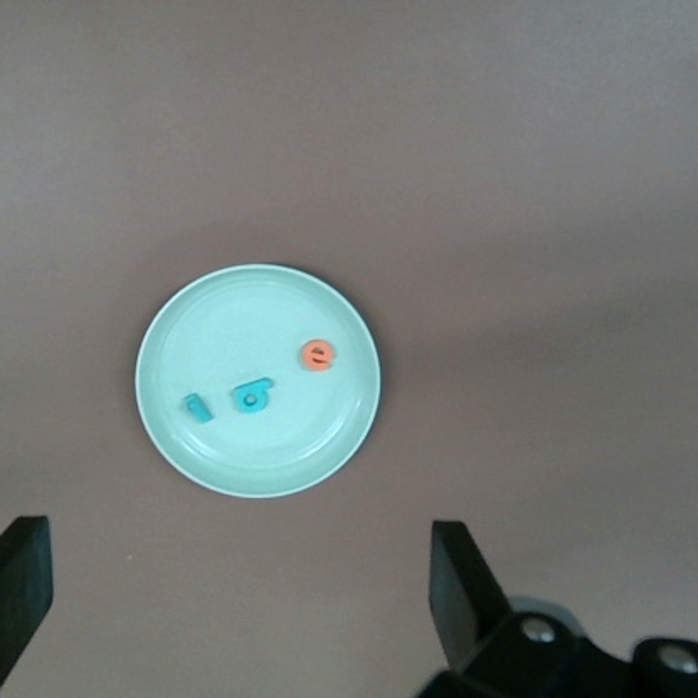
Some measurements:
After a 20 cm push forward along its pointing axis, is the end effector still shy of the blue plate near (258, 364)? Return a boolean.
True
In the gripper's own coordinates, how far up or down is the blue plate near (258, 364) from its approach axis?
Down by 3.9 cm
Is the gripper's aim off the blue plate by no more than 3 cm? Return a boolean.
False
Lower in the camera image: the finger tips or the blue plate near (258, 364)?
The finger tips
